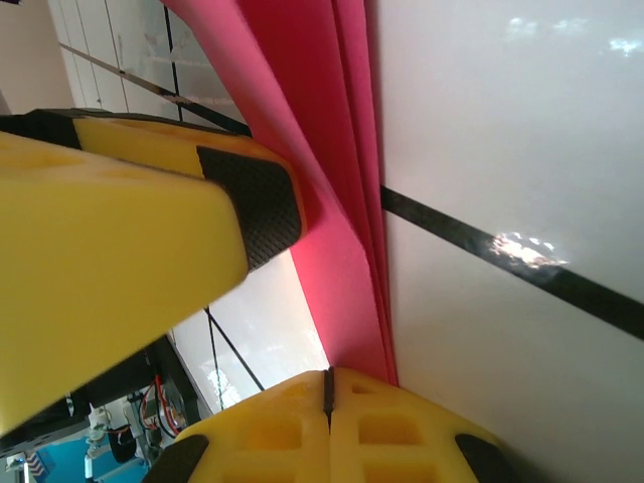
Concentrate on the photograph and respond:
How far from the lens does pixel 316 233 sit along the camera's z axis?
0.267 feet

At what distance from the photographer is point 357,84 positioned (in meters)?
0.063

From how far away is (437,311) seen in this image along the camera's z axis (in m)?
0.065

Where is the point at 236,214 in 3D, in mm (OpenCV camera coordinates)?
(-13, -5, 60)

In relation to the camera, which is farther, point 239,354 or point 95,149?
point 239,354

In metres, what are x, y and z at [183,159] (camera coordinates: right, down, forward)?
(-0.027, -0.017, 0.078)

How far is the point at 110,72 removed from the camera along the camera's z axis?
0.239 meters

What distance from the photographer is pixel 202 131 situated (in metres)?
0.100

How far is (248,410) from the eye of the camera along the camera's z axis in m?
0.072

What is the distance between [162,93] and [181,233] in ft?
0.431

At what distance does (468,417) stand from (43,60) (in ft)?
1.877

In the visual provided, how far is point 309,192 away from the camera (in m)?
0.077

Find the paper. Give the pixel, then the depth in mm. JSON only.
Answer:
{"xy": [303, 81], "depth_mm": 66}

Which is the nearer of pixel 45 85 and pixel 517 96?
pixel 517 96

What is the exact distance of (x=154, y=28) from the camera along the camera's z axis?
14.7 cm

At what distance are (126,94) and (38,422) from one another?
245 mm

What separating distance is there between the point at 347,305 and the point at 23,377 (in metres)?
0.055

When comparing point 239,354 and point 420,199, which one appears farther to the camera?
point 239,354
